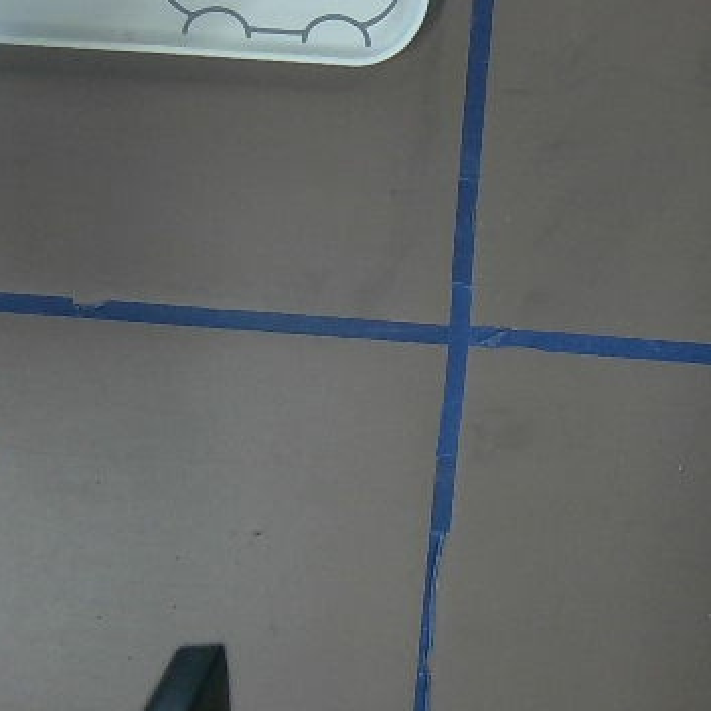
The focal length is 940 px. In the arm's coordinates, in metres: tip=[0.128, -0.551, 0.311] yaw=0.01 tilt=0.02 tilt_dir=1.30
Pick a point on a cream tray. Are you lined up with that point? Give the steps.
Cream tray: pixel (94, 19)
Spot straight below the gripper: (463, 391)
Error right in the image: about -0.171 m
Error up in the image: about 0.184 m
Image right, in the arm's axes = (cos(yaw), sin(yaw)) = (cos(0.01), sin(0.01)) = (1.000, 0.010)
Image up, in the arm's axes = (-sin(yaw), cos(yaw)) = (-0.010, 1.000)
Move = error right * image right + error up * image up = -0.171 * (1.000, 0.010) + 0.184 * (-0.010, 1.000) = (-0.173, 0.182) m
New position = tip + move = (0.128, -0.551) + (-0.173, 0.182) = (-0.045, -0.369) m
Length of the move = sqrt((-0.173)^2 + 0.182^2) = 0.251 m
Lined up (within 0.02 m)? 0.251 >= 0.02, so no
